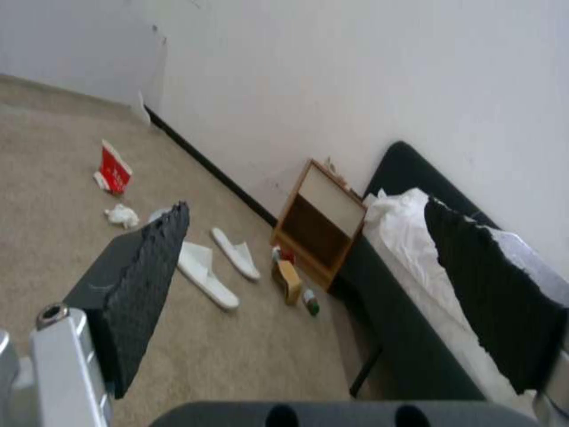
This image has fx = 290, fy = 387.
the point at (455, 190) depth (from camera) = 1.84 metres
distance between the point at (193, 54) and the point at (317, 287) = 1.36 metres
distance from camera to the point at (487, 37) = 1.72 metres
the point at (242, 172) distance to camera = 1.93 metres
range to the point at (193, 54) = 1.86 metres
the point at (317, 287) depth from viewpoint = 1.63 metres
